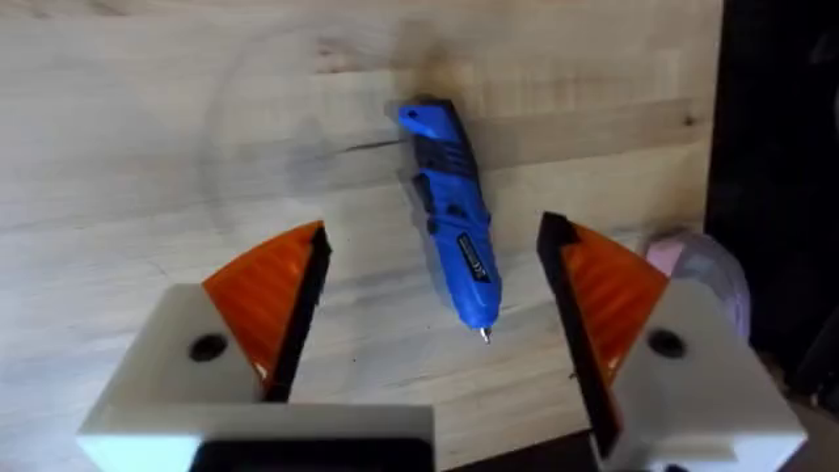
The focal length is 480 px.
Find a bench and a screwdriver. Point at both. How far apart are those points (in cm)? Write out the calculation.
Bench: pixel (156, 106), depth ≈ 34.0 cm
Screwdriver: pixel (447, 215), depth ≈ 38.2 cm
Offset in the image plane ≈ 22.2 cm
Depth offset = 38.2 - 34.0 = 4.2 cm
Distance = √(offset in the image plane² + depth offset²) = √(22.2² + 4.2²) = 22.6 cm
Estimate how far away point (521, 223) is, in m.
0.44
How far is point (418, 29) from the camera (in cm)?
38.5
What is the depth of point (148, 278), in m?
0.36
